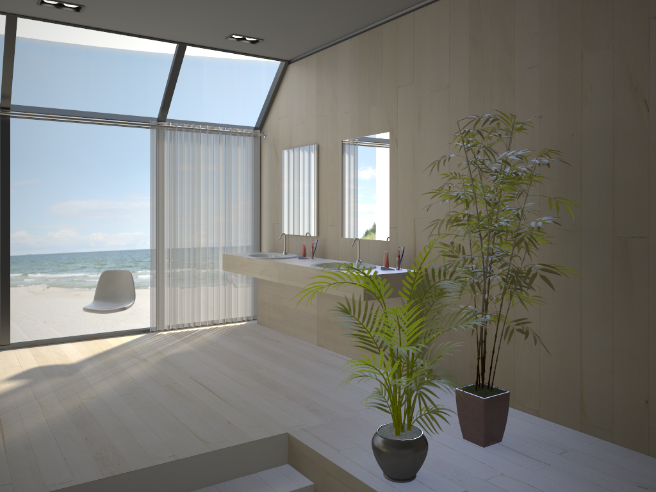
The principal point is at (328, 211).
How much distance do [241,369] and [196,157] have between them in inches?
95.2

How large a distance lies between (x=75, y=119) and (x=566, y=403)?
15.0 ft

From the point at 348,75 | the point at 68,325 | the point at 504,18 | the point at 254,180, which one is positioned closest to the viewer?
the point at 504,18

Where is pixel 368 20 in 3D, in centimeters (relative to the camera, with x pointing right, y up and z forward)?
(33, 154, 458)

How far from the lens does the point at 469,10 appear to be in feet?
12.5

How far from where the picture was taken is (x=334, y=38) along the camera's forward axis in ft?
16.5

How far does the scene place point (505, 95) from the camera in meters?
3.56

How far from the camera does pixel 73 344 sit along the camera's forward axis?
5149 mm

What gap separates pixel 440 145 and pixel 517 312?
4.17 ft

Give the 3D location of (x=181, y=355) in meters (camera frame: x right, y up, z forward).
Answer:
(-1.24, -1.21, 4.79)

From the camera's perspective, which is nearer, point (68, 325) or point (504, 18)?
point (504, 18)

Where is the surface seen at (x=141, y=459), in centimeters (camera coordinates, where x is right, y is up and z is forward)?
(-91, -121, 279)

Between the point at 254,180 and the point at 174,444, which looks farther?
the point at 254,180

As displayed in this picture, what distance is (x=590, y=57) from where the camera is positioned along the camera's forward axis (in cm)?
309

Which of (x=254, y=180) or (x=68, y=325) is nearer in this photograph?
(x=254, y=180)

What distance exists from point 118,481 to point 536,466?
77.4 inches

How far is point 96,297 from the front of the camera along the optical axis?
513cm

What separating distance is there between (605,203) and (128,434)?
286cm

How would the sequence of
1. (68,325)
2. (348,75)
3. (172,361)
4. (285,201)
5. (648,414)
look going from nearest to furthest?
1. (648,414)
2. (172,361)
3. (348,75)
4. (285,201)
5. (68,325)

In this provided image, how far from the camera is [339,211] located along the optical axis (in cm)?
507

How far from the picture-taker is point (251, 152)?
616 centimetres

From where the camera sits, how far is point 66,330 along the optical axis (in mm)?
14606

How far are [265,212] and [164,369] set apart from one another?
231 centimetres
